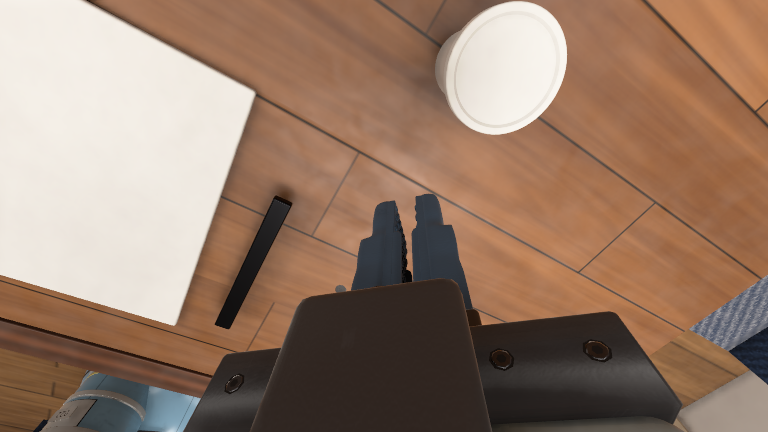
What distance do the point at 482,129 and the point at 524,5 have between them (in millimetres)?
75

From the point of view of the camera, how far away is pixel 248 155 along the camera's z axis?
31.4 centimetres

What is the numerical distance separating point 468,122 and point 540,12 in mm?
74

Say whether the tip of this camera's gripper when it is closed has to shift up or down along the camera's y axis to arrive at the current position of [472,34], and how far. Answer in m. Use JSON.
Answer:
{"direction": "up", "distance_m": 0.116}

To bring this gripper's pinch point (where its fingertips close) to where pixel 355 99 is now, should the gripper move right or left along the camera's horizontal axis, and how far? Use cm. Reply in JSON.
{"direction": "left", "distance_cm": 4.1}

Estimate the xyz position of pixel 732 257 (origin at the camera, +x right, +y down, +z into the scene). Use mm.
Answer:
(470, 56, 412)

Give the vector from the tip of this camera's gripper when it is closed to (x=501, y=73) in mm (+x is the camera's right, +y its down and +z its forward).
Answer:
(65, -97, 46)

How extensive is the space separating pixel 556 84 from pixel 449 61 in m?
0.076

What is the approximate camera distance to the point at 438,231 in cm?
11.9

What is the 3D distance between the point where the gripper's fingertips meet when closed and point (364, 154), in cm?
17.8

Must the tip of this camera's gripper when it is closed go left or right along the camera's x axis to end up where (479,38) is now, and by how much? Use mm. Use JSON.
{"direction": "right", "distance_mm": 47}

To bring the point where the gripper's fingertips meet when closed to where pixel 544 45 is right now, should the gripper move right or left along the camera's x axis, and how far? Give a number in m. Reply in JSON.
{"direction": "right", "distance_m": 0.090}

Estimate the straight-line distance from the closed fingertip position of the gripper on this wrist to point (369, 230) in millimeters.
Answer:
209

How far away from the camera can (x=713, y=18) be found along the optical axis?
0.898ft

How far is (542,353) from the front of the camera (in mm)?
61

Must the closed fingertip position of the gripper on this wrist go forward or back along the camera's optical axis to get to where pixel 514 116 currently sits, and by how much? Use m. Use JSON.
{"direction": "forward", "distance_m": 0.060}

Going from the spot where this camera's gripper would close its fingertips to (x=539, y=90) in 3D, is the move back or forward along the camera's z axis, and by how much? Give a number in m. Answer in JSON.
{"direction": "forward", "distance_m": 0.053}

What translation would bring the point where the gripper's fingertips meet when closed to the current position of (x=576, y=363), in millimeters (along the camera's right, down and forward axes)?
(23, 25, -100)

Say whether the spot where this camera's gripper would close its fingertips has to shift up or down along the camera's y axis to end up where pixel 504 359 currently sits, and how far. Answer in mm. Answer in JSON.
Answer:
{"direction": "down", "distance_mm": 26}

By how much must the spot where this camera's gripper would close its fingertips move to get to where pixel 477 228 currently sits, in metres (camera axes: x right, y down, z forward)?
(0.099, 0.013, 0.212)
